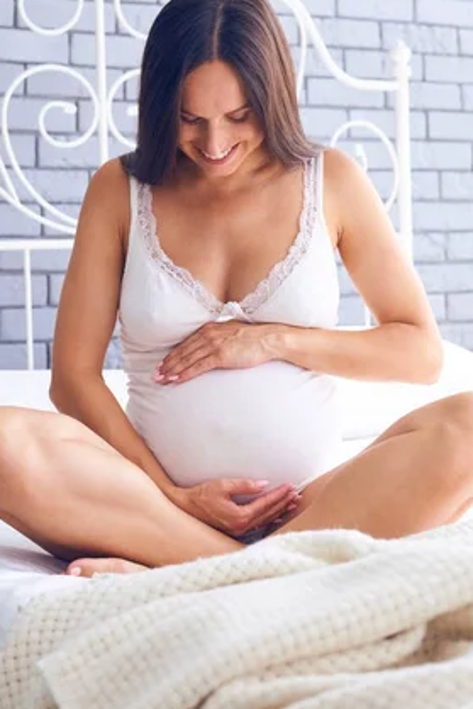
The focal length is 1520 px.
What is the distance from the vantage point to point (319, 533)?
4.89 feet

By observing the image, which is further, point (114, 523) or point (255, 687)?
point (114, 523)

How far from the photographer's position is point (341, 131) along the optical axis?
11.0 feet

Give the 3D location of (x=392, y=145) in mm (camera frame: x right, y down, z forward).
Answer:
(369, -494, 3574)

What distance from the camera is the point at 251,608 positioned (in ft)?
4.10

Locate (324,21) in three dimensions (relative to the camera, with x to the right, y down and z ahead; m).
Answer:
(0.20, -0.77, 3.49)

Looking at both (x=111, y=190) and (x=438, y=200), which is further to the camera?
(x=438, y=200)

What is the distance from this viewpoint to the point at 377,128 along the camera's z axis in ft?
11.2

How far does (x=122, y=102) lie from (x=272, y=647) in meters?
2.26

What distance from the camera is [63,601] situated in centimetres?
142

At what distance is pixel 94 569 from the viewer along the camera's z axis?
5.63 ft

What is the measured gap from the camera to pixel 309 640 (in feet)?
3.85

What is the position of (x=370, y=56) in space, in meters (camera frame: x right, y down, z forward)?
(0.31, -0.70, 3.55)

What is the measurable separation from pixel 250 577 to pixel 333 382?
2.28ft

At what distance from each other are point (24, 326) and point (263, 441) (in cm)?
127

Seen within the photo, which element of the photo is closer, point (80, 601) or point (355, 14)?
point (80, 601)

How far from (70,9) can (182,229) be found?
1267 millimetres

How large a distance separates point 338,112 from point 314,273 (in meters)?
1.53

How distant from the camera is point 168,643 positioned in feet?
4.03

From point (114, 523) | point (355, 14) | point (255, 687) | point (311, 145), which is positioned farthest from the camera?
point (355, 14)

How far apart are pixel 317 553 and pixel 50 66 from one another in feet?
5.97

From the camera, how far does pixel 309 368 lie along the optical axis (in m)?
2.02

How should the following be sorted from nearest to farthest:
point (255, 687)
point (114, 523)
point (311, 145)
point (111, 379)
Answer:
point (255, 687)
point (114, 523)
point (311, 145)
point (111, 379)
